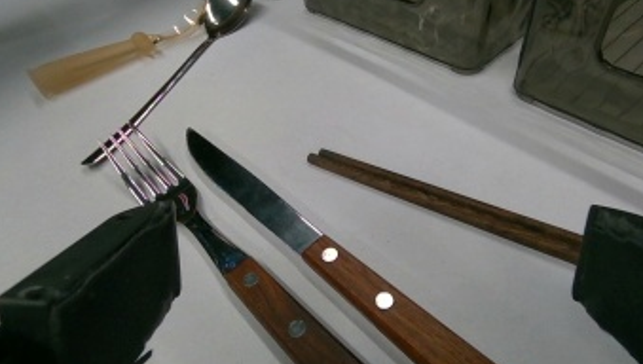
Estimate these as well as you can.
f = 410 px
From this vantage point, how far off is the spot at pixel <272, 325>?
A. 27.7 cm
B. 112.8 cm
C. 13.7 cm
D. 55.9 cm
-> C. 13.7 cm
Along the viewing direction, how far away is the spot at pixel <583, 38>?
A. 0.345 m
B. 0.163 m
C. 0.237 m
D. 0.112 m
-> B. 0.163 m
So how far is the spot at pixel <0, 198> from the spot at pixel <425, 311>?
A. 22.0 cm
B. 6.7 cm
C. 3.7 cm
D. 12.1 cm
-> A. 22.0 cm
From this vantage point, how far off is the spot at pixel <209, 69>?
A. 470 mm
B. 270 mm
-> B. 270 mm
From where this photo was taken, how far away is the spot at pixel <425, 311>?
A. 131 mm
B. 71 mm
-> A. 131 mm
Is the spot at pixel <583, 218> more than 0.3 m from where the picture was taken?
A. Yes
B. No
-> B. No
